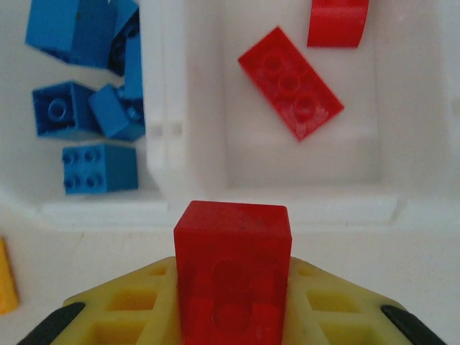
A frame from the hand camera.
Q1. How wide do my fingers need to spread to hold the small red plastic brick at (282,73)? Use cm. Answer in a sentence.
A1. To fit around the small red plastic brick at (282,73), the fingers should spread 3.0 cm.

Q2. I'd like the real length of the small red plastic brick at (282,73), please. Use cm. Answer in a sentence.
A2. The estimate for the length of the small red plastic brick at (282,73) is 6.2 cm.

